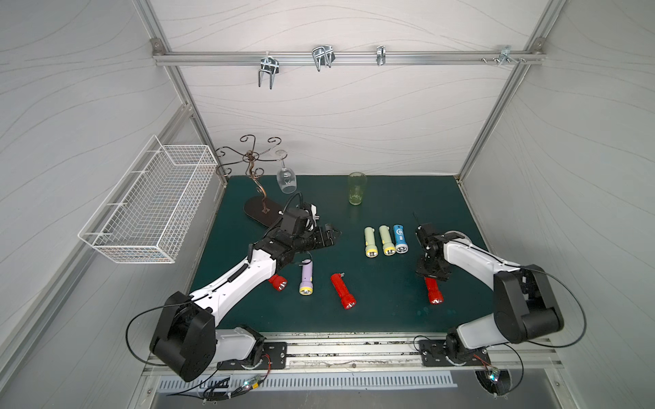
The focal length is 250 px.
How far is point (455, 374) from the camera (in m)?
0.725
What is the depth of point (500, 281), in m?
0.461
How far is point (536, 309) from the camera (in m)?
0.457
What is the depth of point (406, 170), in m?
1.254
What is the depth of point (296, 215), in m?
0.637
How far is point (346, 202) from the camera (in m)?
1.157
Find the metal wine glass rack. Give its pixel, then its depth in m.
(250, 157), 0.859 m
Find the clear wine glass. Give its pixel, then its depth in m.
(287, 177), 0.915 m
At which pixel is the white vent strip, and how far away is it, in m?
(361, 381), 0.714 m
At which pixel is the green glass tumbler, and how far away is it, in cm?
(357, 183), 108.0 cm
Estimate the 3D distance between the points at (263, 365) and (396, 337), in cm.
41.6
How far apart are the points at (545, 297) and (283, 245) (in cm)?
53.9
